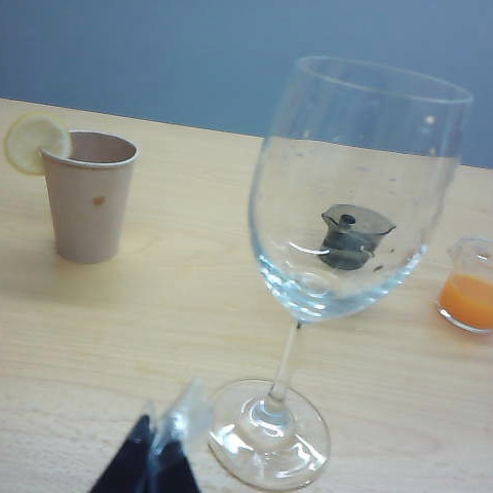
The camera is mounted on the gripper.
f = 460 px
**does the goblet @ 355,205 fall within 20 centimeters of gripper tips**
Yes

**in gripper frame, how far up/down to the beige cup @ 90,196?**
5.8 centimeters down

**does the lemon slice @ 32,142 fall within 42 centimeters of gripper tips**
Yes

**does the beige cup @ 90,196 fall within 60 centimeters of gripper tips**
Yes

